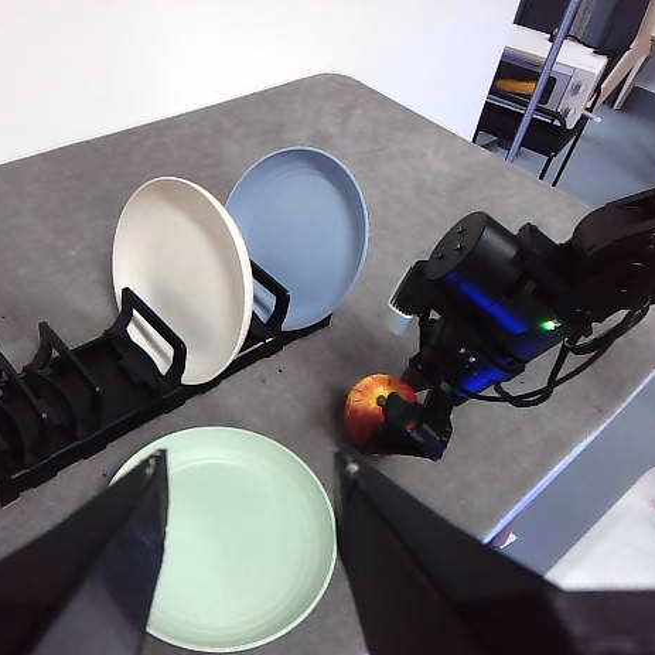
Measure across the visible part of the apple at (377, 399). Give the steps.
Actual size ≈ 7.0 cm
Edges: (345, 427), (400, 380)
Size in pixels = √((400 - 345)² + (427 - 380)²) = 72 px
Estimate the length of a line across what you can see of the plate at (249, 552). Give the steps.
Actual size ≈ 19.5 cm
Edges: (208, 428), (256, 646)
Size in pixels = √((256 - 208)² + (646 - 428)²) = 223 px
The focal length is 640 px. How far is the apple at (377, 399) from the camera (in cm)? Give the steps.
Distance = focal length × actual size / size in pixels = 640 × 7.0 / 72 = 62.2 cm
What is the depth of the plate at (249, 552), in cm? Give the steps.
Distance = focal length × actual size / size in pixels = 640 × 19.5 / 223 = 56.0 cm
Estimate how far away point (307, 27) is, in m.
1.149
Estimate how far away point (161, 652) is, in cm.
48.9
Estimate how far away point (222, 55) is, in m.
1.065
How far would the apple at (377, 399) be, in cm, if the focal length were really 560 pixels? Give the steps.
Distance = focal length × actual size / size in pixels = 560 × 7.0 / 72 = 54.4 cm
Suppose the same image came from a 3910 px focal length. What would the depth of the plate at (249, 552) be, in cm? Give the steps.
Distance = focal length × actual size / size in pixels = 3910 × 19.5 / 223 = 341.9 cm
